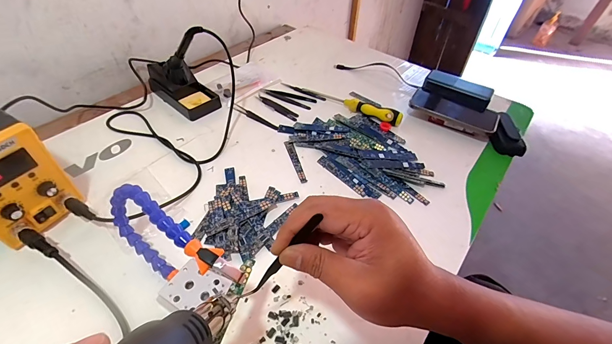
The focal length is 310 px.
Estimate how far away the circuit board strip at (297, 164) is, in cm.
51.4
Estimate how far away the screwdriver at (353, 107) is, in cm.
61.5
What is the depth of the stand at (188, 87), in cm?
60.0
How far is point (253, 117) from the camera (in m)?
0.583
